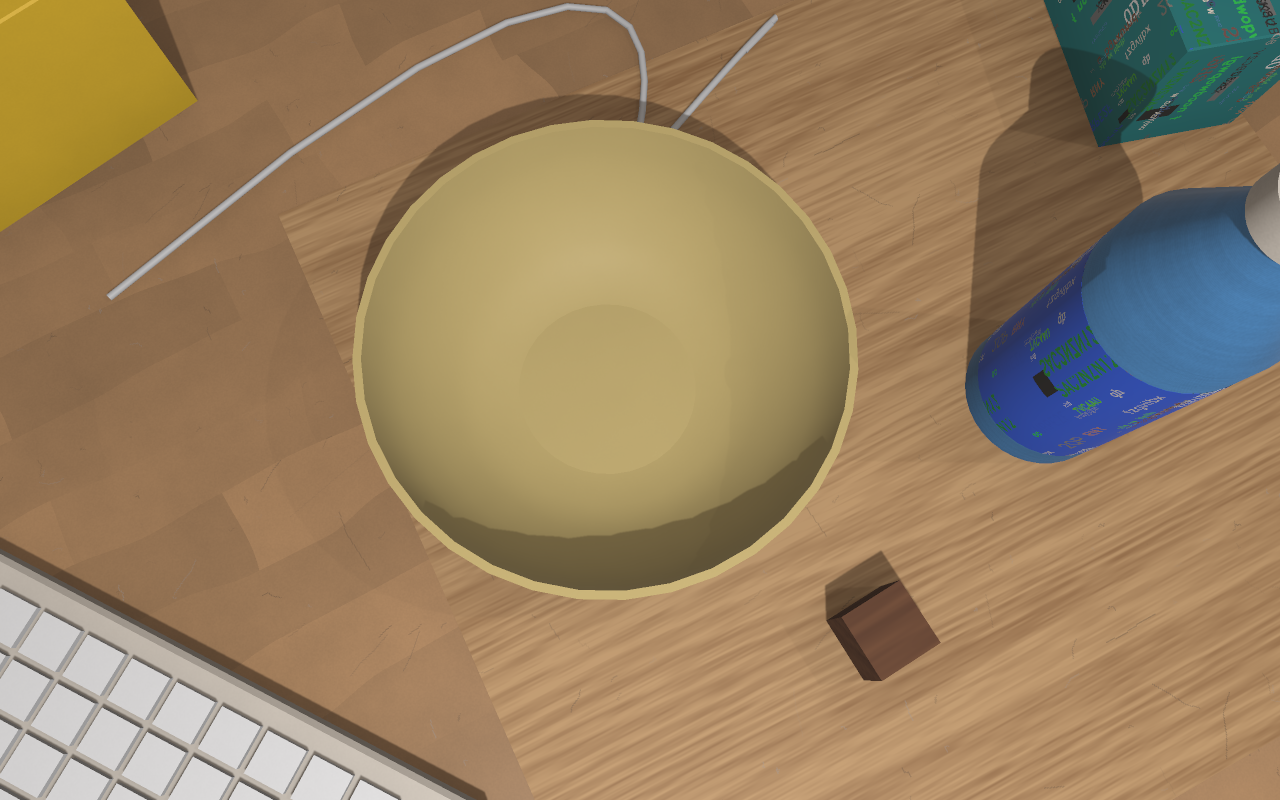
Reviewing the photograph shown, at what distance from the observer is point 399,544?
0.39 metres

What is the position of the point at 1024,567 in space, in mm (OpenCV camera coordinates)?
(154, 67, 390)

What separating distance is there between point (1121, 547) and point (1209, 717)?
2.76 inches

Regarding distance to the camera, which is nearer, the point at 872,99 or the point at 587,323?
the point at 587,323

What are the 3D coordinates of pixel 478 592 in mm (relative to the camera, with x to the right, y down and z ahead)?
(-63, 75, 381)

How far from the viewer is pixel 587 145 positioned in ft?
1.24

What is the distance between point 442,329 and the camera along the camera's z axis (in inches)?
15.23

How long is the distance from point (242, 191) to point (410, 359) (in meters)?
0.12

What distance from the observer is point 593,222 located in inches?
15.86

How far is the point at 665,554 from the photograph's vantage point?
358 mm

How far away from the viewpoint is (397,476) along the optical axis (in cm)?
33.5

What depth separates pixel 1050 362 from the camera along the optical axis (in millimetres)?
335

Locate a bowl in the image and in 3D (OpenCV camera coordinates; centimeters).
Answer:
(605, 360), at (-1.4, -1.6, 40.4)

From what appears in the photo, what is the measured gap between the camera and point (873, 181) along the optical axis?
1.424 ft

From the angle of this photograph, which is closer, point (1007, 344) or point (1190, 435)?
point (1007, 344)

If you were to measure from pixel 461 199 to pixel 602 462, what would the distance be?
0.382 feet

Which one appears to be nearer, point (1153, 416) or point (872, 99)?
point (1153, 416)

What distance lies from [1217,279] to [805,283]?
14.4 cm
